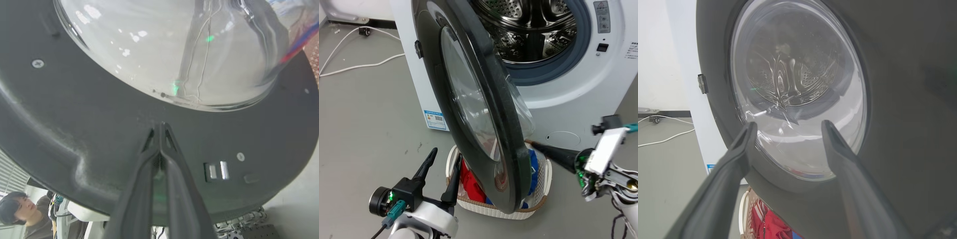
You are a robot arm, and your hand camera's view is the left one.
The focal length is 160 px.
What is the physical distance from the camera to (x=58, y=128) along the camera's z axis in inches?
4.50

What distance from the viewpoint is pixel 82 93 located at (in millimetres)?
133

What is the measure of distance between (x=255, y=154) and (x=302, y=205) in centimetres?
50.1

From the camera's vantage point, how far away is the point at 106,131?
0.408 feet

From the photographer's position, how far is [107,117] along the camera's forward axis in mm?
130

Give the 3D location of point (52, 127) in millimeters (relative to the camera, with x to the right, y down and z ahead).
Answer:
(-76, 5, 113)

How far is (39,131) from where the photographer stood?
4.32 inches

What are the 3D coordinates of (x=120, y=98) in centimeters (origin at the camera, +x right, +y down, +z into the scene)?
(-3.4, -1.8, 14.2)

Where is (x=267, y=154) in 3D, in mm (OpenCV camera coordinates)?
(106, 34, 161)

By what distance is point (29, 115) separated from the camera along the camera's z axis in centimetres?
11.1

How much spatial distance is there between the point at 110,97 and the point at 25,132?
2.53 inches

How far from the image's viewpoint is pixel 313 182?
45.0cm

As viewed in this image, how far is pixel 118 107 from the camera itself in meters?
0.137

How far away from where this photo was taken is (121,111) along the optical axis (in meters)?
0.136
